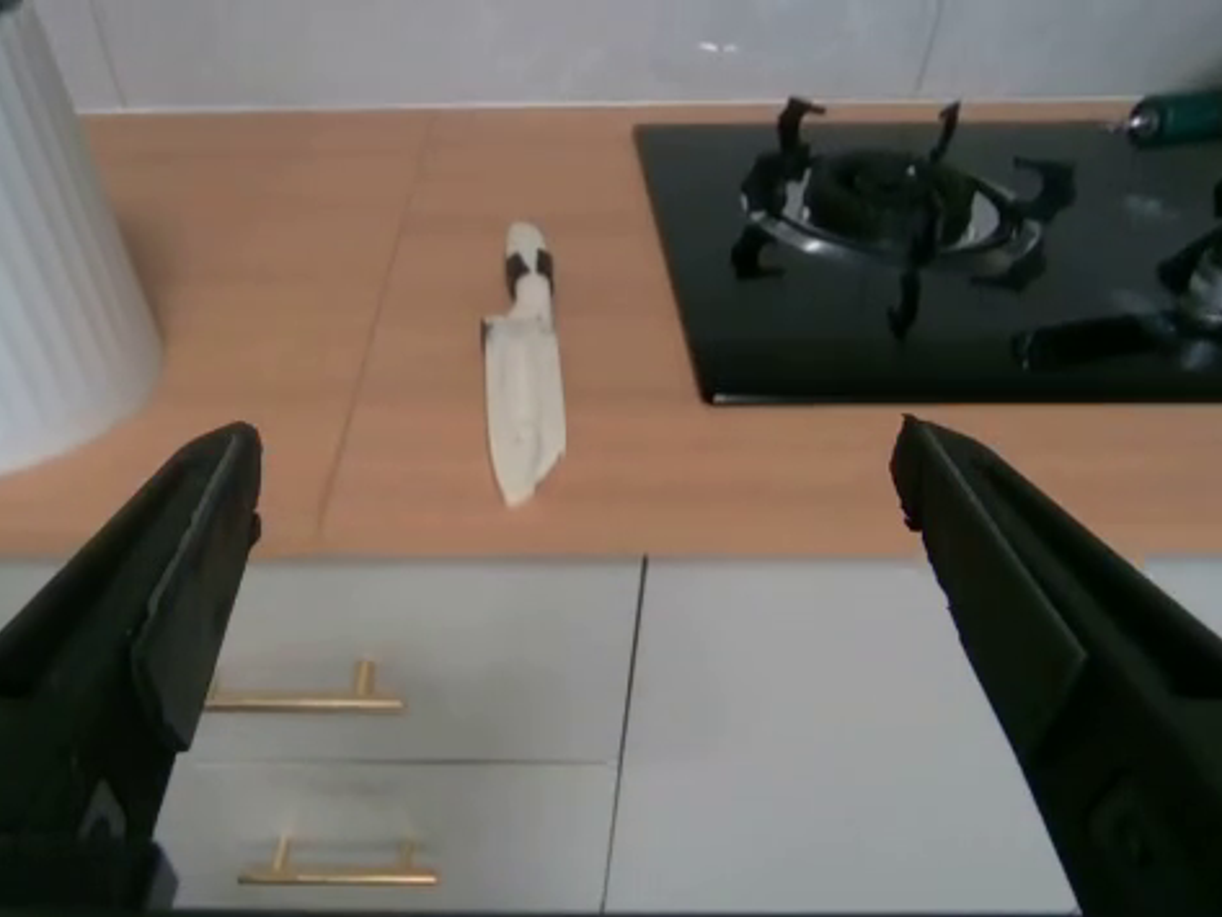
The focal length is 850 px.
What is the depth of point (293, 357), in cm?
50.3
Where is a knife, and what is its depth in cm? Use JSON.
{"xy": [520, 337], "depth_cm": 48.7}
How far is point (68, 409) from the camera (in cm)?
43.3
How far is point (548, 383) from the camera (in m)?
0.461
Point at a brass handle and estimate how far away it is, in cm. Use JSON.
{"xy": [344, 701], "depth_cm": 49.2}
